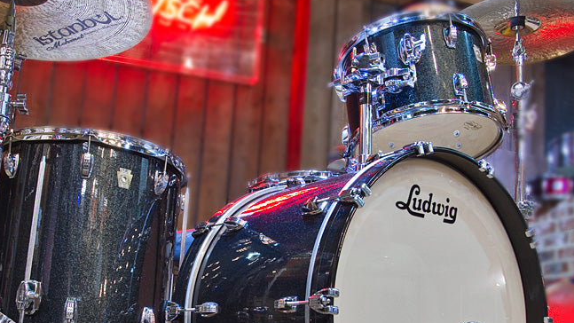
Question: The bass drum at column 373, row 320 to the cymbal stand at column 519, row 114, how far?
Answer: About 746 mm.

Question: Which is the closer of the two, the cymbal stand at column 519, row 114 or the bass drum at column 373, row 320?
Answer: I'd say the bass drum.

